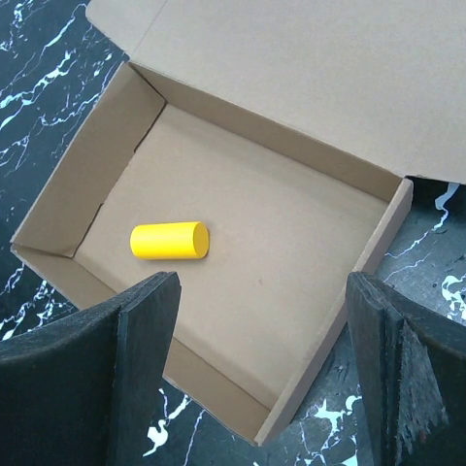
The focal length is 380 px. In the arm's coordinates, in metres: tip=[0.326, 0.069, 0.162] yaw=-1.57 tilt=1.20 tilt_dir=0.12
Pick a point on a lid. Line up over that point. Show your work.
Lid: pixel (442, 89)
Where the gripper would land: (324, 314)
Gap right in the picture ≈ 0.092 m
Gap up in the picture ≈ 0.128 m
Picture right, in the arm's axes = (cos(yaw), sin(yaw)) = (cos(-1.57), sin(-1.57)) = (0.001, -1.000)
Picture up, in the arm's axes = (-sin(yaw), cos(yaw)) = (1.000, 0.001)
Move = gap right · picture right + gap up · picture up = 0.092 · (0.001, -1.000) + 0.128 · (1.000, 0.001) = (0.128, -0.092) m
New position = tip + move = (0.326, 0.069) + (0.128, -0.092) = (0.454, -0.023) m
Length of the move = √(0.128² + (-0.092)²) = 0.158 m
Already lined up (within 0.02 m)? 0.158 ≥ 0.02, so no
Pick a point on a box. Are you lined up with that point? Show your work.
Box: pixel (274, 123)
Where the gripper would land: (324, 314)
Gap right in the picture ≈ -0.019 m
Gap up in the picture ≈ 0.128 m
Picture right, in the arm's axes = (cos(yaw), sin(yaw)) = (cos(-1.57), sin(-1.57)) = (0.001, -1.000)
Picture up, in the arm's axes = (-sin(yaw), cos(yaw)) = (1.000, 0.001)
Move = gap right · picture right + gap up · picture up = -0.019 · (0.001, -1.000) + 0.128 · (1.000, 0.001) = (0.128, 0.019) m
New position = tip + move = (0.326, 0.069) + (0.128, 0.019) = (0.454, 0.088) m
Length of the move = √(0.128² + 0.019²) = 0.129 m
Lined up (within 0.02 m)? 0.129 ≥ 0.02, so no
